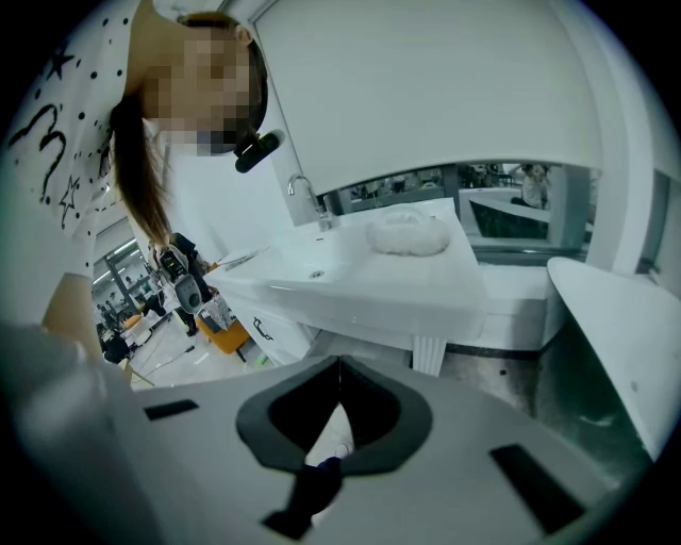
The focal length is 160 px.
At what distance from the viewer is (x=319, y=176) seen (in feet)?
2.675

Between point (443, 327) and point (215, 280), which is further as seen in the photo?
point (215, 280)

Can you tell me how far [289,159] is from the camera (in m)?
0.794

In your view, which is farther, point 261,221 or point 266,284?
point 261,221

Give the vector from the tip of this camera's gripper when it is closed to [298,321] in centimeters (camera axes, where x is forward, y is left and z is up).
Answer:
(29.6, 11.0, -7.2)

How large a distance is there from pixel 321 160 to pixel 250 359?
1.488m

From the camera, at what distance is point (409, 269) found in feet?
0.803

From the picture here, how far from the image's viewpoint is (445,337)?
15.2cm

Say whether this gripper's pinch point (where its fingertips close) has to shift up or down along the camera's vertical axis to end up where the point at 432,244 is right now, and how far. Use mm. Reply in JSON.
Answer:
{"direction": "up", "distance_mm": 106}

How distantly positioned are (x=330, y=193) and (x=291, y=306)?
77.7 centimetres

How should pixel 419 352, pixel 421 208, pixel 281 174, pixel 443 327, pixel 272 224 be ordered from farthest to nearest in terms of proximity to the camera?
pixel 272 224, pixel 281 174, pixel 421 208, pixel 419 352, pixel 443 327

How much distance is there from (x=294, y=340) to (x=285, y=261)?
0.434 metres

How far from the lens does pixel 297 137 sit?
28.93 inches

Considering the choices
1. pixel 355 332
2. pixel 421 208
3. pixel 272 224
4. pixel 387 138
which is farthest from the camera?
pixel 272 224

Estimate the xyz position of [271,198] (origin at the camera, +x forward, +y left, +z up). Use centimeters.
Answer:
(83.5, 41.1, 43.7)

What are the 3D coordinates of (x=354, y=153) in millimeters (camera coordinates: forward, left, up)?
(665, -56, 578)

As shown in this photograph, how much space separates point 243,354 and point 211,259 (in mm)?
1715

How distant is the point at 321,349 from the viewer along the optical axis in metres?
0.446

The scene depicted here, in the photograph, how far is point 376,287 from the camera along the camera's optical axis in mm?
203

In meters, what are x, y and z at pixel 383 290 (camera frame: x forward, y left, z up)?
(0.193, -0.050, -0.019)

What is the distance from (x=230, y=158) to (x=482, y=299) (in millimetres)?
1391

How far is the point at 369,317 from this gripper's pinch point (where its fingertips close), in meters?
0.099

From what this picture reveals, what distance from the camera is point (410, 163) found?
22.86 inches

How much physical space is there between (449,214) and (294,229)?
29.52 inches

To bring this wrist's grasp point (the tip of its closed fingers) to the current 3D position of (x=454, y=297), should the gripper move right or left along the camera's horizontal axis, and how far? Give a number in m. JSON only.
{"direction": "right", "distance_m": 0.120}

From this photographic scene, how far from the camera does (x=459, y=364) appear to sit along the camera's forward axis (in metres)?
0.707
